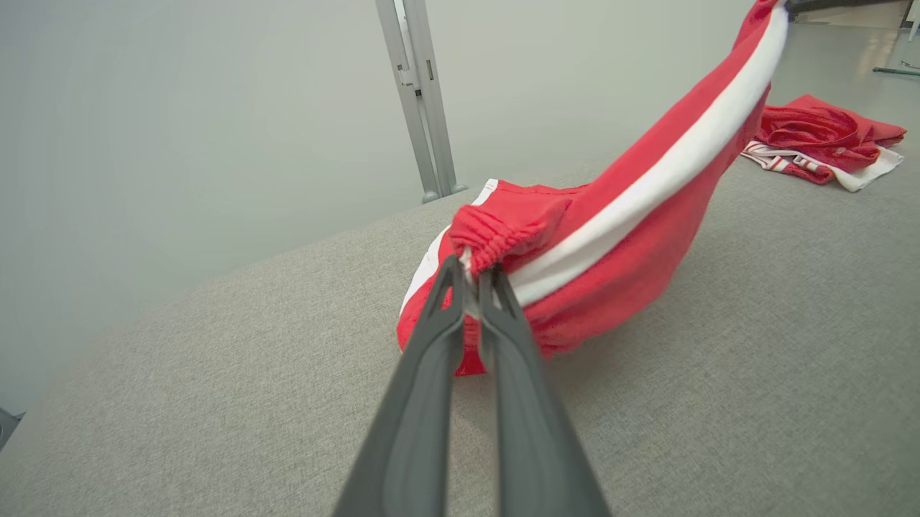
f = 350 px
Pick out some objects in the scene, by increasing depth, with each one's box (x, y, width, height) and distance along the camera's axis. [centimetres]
1. crumpled red clothing: [755, 95, 151, 77], 36.8 cm
2. metal post: [377, 0, 65, 203], 64.9 cm
3. metal post: [402, 0, 65, 197], 76.1 cm

